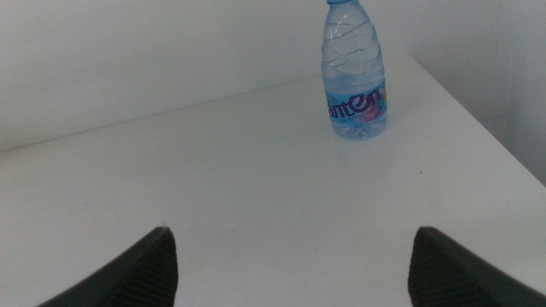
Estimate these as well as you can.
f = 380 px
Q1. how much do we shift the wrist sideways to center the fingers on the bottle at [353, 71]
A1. 7.6cm right

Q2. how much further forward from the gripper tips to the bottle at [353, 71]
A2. About 30.1cm

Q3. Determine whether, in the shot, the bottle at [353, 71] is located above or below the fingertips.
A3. Above

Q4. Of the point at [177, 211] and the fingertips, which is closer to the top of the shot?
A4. The point at [177, 211]

